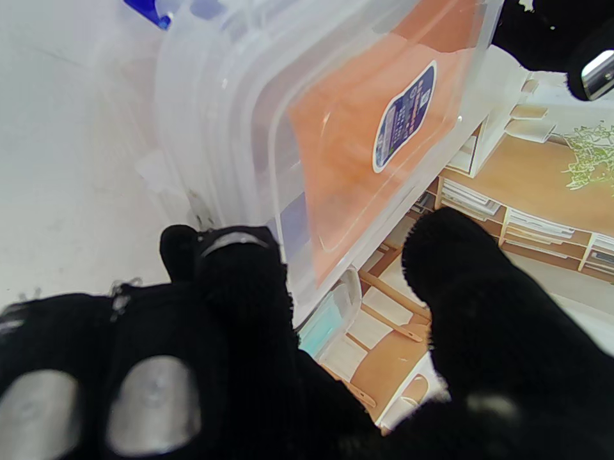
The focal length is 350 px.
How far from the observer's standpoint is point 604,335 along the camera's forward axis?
0.49m

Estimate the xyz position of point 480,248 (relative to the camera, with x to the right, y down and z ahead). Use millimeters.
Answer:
(46, 5, 99)

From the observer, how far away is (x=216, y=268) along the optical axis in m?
0.09

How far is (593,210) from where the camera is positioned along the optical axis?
0.69 m

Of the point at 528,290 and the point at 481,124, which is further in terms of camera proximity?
the point at 481,124

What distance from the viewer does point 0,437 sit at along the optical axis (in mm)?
54

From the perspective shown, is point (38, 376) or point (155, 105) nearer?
point (38, 376)

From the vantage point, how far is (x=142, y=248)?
177 mm

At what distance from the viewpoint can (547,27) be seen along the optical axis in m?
0.19

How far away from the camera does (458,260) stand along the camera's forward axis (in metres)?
0.10

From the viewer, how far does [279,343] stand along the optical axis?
0.08 meters

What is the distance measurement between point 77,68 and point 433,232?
13.2 cm

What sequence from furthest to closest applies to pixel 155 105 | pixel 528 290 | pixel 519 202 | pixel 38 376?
pixel 519 202
pixel 155 105
pixel 528 290
pixel 38 376

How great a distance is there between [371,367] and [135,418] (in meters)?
0.49

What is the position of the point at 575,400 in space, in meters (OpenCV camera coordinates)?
(0.048, 0.031, 0.068)

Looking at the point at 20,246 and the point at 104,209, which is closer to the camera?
the point at 20,246

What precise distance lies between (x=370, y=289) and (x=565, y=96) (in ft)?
2.01

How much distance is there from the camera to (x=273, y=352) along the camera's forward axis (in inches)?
3.11

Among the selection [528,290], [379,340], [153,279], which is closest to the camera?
[528,290]

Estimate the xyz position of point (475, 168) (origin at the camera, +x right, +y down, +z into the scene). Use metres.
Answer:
(0.330, -0.122, 0.737)

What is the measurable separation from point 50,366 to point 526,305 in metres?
0.10

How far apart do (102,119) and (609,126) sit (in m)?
0.91

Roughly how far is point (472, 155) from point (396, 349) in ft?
1.42
